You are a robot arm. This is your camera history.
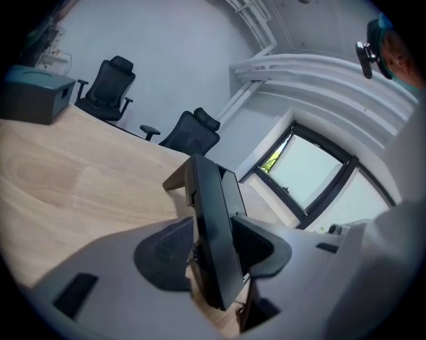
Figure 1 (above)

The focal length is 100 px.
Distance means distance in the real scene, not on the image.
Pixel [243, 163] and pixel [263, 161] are 31.9 centimeters apart.
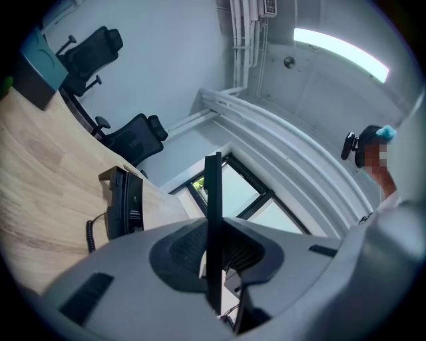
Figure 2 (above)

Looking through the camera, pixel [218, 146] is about 144.0 centimeters away.
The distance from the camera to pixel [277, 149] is 110.3 centimeters.
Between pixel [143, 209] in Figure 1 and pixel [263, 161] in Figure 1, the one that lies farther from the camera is pixel [263, 161] in Figure 1.
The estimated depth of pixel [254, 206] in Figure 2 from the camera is 117.6 centimeters.
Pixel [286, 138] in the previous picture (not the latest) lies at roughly 117.2 centimeters from the camera.
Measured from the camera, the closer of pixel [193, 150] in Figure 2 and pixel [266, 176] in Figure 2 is pixel [266, 176] in Figure 2.
